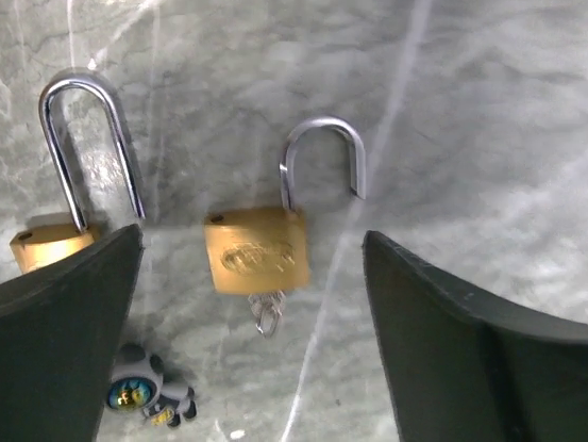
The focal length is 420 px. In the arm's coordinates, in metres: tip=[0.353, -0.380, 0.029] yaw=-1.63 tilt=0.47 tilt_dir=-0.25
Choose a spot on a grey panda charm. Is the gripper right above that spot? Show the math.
Grey panda charm: pixel (138, 388)
Spot straight below the gripper: (252, 238)
Gap right in the image: about -0.048 m
Gap up in the image: about -0.068 m
Image right, in the arm's axes = (cos(yaw), sin(yaw)) = (cos(-1.63), sin(-1.63)) = (-0.059, -0.998)
Image up, in the arm's axes = (-sin(yaw), cos(yaw)) = (0.998, -0.059)
Move = gap right * image right + gap up * image up = -0.048 * (-0.059, -0.998) + (-0.068) * (0.998, -0.059) = (-0.065, 0.052) m
New position = tip + move = (0.353, -0.380) + (-0.065, 0.052) = (0.288, -0.328) m
Distance to move = sqrt((-0.065)^2 + 0.052^2) = 0.083 m
Lined up (within 0.02 m)? 0.083 >= 0.02, so no
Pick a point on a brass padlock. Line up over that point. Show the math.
Brass padlock: pixel (37, 247)
Spot straight below the gripper: (252, 238)
Gap right in the image: about -0.076 m
Gap up in the image: about -0.003 m
Image right, in the arm's axes = (cos(yaw), sin(yaw)) = (cos(-1.63), sin(-1.63)) = (-0.059, -0.998)
Image up, in the arm's axes = (-sin(yaw), cos(yaw)) = (0.998, -0.059)
Move = gap right * image right + gap up * image up = -0.076 * (-0.059, -0.998) + (-0.003) * (0.998, -0.059) = (0.001, 0.076) m
New position = tip + move = (0.353, -0.380) + (0.001, 0.076) = (0.354, -0.304) m
Distance to move = sqrt(0.001^2 + 0.076^2) = 0.076 m
Already lined up (within 0.02 m)? 0.076 >= 0.02, so no
